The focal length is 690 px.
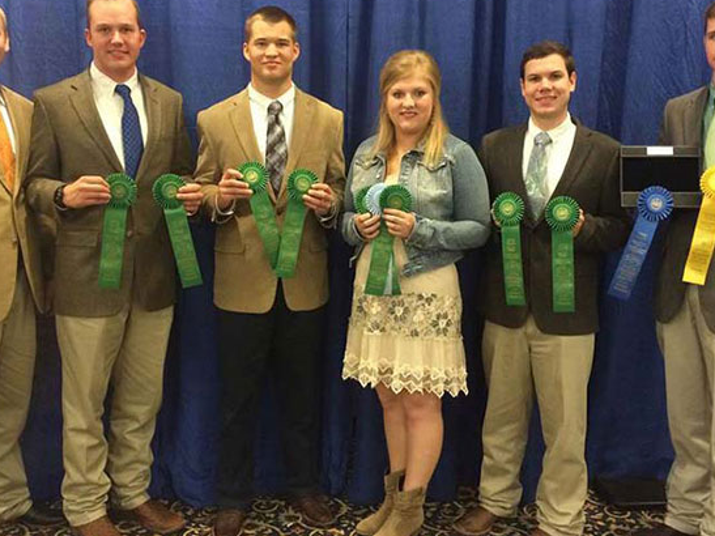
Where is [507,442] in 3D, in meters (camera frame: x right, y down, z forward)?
(0.52, 0.60, 2.38)

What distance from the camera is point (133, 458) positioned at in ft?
7.88

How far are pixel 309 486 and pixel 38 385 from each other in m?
1.08

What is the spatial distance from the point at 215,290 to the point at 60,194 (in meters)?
0.58

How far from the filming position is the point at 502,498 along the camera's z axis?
2.43 metres

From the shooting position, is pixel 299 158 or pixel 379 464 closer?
pixel 299 158

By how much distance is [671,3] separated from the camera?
8.08ft

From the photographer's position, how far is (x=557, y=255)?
82.1 inches

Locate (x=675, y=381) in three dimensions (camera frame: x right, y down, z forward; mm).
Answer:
(1038, 369, 2263)

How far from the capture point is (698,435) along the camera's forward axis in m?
2.28

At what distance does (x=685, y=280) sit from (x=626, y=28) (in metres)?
1.03

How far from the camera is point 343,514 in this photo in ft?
8.35

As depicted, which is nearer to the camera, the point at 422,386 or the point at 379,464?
the point at 422,386

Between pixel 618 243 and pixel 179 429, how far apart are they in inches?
67.9

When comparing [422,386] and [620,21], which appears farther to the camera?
[620,21]

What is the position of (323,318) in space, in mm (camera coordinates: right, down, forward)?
(-118, 173, 2376)

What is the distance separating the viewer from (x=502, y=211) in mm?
2107

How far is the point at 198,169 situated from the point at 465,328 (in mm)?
1151

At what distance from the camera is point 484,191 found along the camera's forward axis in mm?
2146

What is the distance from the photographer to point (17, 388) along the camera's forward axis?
2301 mm

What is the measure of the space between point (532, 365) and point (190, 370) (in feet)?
4.11
